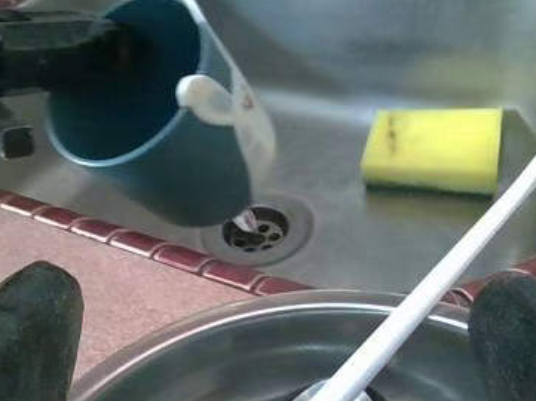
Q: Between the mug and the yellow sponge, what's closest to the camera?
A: The mug
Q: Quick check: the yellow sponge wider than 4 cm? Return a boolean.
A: True
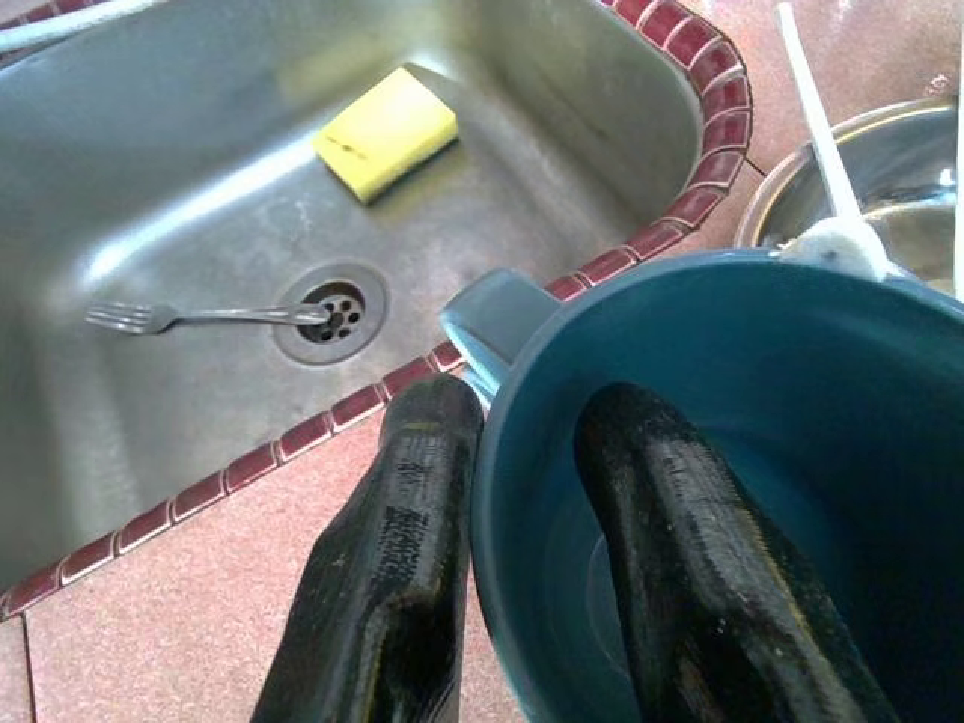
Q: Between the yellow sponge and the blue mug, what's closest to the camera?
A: The blue mug
